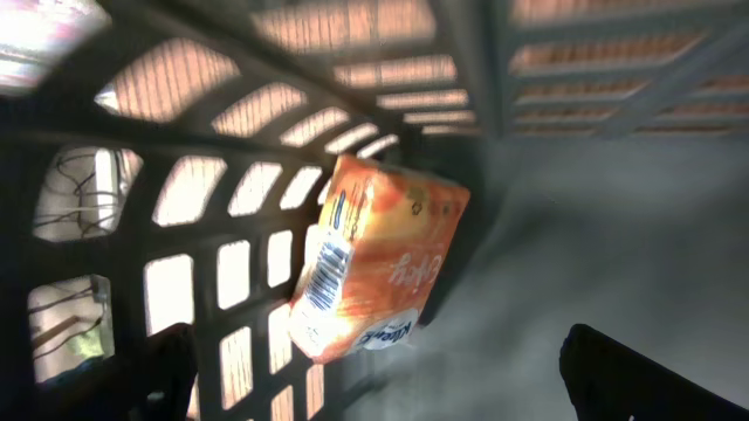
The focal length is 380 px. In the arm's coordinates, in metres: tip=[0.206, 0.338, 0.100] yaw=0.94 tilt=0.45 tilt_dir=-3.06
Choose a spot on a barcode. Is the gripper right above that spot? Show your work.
Barcode: pixel (334, 257)
Where the gripper would land: (413, 287)
Error right in the image ≈ -0.026 m
Error up in the image ≈ 0.013 m
Image right, in the arm's axes = (cos(yaw), sin(yaw)) = (cos(0.94), sin(0.94)) = (0.590, 0.808)
Image up, in the arm's axes = (-sin(yaw), cos(yaw)) = (-0.808, 0.590)
Move = error right × image right + error up × image up = -0.026 × (0.590, 0.808) + 0.013 × (-0.808, 0.590) = (-0.026, -0.013) m
Target = tip + move = (0.206, 0.338) + (-0.026, -0.013) = (0.180, 0.325) m
Distance to move = √((-0.026)² + (-0.013)²) = 0.029 m
Lined up (within 0.02 m)? 0.029 ≥ 0.02, so no
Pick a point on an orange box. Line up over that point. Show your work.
Orange box: pixel (393, 208)
Where the gripper would land: (413, 287)
Error right in the image ≈ -0.005 m
Error up in the image ≈ 0.031 m
Image right, in the arm's axes = (cos(yaw), sin(yaw)) = (cos(0.94), sin(0.94)) = (0.590, 0.808)
Image up, in the arm's axes = (-sin(yaw), cos(yaw)) = (-0.808, 0.590)
Move = error right × image right + error up × image up = -0.005 × (0.590, 0.808) + 0.031 × (-0.808, 0.590) = (-0.028, 0.014) m
Target = tip + move = (0.206, 0.338) + (-0.028, 0.014) = (0.178, 0.352) m
Distance to move = √((-0.028)² + 0.014²) = 0.031 m
Lined up before the move (within 0.02 m)? 0.031 ≥ 0.02, so no
